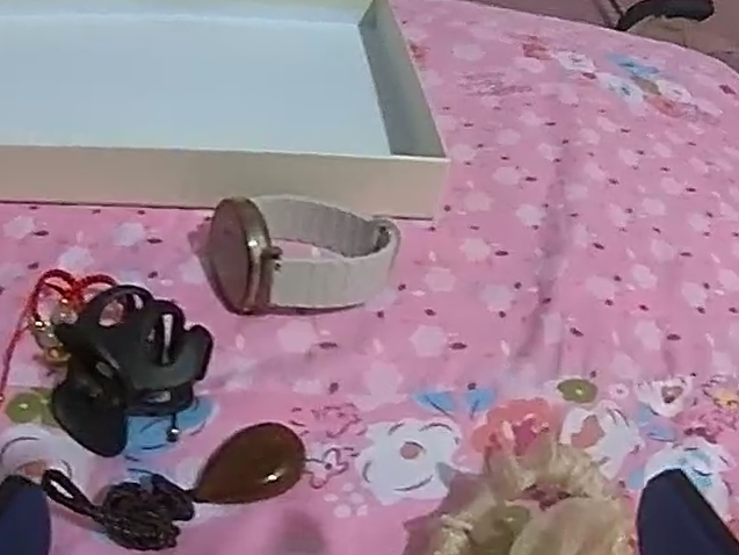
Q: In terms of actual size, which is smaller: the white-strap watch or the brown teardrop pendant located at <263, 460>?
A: brown teardrop pendant
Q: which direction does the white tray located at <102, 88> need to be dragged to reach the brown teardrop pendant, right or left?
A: right
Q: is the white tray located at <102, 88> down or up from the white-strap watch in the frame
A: up
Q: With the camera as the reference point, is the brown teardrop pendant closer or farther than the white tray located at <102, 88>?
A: closer
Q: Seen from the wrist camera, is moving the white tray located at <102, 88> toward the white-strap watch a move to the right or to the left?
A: right
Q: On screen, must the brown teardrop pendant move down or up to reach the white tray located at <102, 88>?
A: up
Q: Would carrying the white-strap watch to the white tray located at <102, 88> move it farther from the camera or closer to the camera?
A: farther
